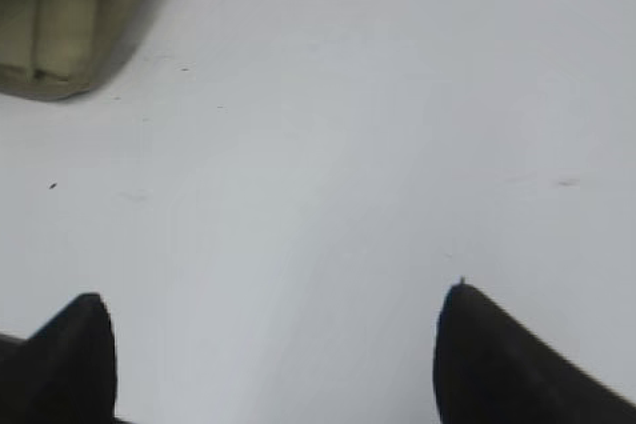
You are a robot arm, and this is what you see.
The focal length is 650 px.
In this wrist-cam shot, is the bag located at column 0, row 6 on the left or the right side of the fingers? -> Left.
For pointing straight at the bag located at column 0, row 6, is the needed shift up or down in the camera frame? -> Up.
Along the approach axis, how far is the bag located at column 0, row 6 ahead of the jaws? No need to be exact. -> 0.28m.
